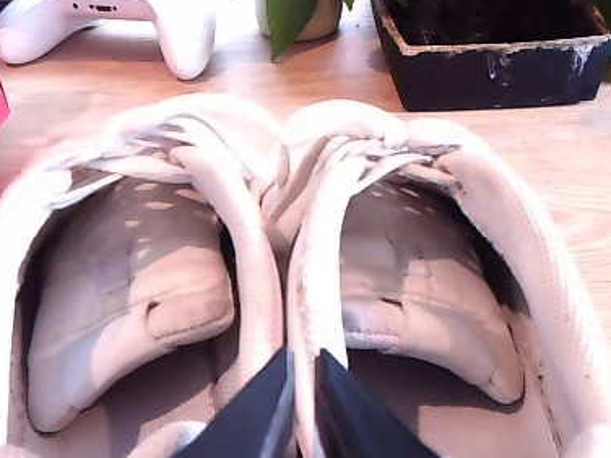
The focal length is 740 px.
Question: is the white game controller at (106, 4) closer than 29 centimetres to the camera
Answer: no

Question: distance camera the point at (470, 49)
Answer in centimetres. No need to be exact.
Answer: 40 centimetres

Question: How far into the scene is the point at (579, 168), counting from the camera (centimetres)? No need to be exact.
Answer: 38 centimetres

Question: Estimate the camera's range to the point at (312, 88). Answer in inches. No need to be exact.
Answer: 18 inches

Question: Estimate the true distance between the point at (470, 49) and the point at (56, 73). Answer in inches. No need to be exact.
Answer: 11 inches

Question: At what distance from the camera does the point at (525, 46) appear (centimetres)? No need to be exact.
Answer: 40 centimetres

